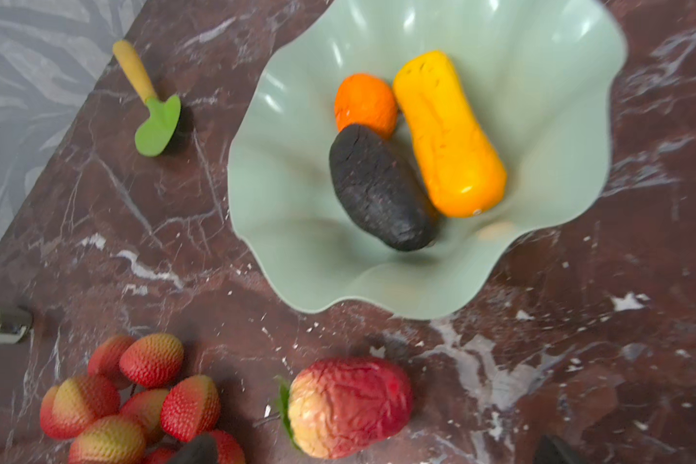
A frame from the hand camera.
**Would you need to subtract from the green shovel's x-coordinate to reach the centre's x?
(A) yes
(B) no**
(B)

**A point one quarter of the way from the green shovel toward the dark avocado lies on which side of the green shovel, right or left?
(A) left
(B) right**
(B)

